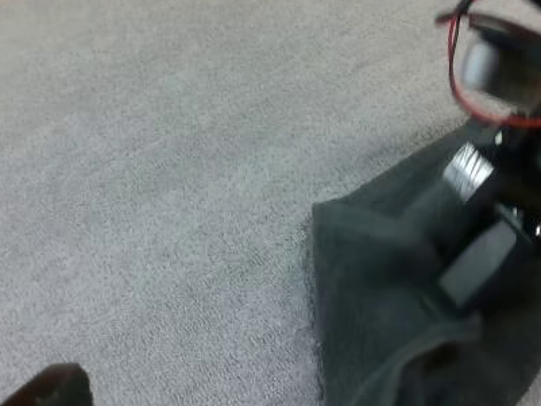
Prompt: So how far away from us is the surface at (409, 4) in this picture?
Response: Somewhere near 615 millimetres.

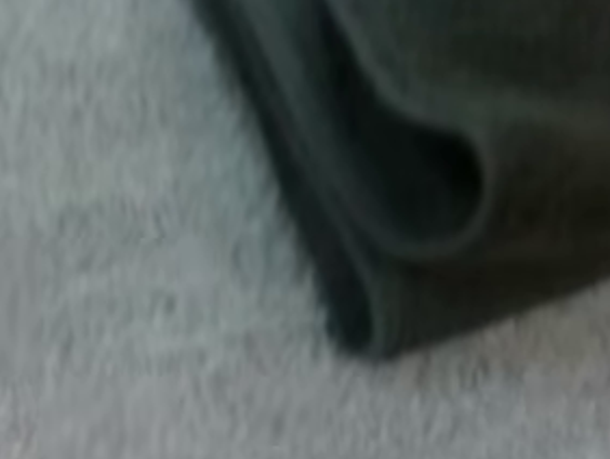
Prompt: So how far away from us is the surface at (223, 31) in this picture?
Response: Somewhere near 309 millimetres.

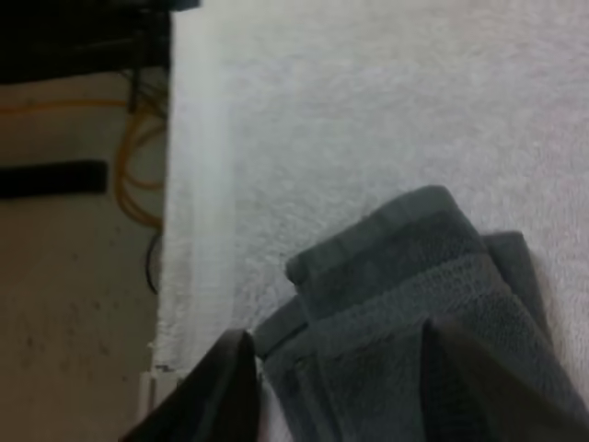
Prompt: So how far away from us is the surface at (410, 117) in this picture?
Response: Somewhere near 373 millimetres.

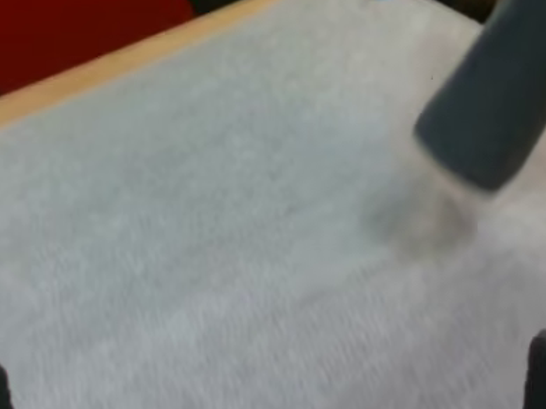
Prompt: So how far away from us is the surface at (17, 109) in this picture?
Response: Somewhere near 664 millimetres.

